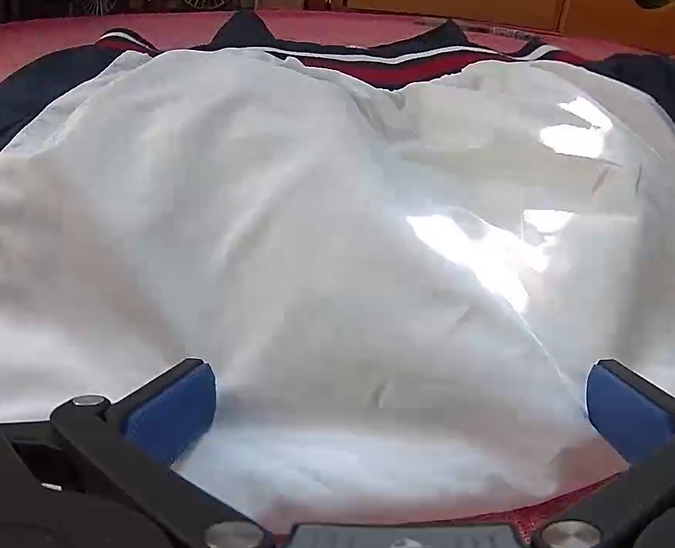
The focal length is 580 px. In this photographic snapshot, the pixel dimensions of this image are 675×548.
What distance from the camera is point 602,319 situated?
16.1 centimetres

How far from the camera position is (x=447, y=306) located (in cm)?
15.7

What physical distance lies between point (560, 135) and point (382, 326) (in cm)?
14.1

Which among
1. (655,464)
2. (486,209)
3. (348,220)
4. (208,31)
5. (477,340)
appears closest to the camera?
(655,464)

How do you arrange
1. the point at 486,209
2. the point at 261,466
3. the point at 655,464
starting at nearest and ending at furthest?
1. the point at 655,464
2. the point at 261,466
3. the point at 486,209

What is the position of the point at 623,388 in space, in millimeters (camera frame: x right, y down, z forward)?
(62, 26, 114)

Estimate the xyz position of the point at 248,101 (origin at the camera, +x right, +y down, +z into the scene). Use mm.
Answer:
(-37, -69, 224)

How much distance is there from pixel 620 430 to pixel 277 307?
95mm

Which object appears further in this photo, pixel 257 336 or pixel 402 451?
pixel 257 336

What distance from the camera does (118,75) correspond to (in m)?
0.239

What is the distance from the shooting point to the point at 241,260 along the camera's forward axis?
0.565ft

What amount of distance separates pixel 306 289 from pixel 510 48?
0.433 m

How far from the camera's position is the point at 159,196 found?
0.603 ft

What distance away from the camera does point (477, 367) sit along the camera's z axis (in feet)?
0.476

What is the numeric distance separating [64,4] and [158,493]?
519 mm

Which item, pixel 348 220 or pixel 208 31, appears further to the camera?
pixel 208 31

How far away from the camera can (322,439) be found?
0.457ft

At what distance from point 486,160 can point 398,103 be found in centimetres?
6.7

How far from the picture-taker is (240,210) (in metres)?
0.184

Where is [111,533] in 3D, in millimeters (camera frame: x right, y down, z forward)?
(-28, 32, 62)

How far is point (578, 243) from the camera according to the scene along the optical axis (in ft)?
0.602

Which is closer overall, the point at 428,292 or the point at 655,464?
the point at 655,464
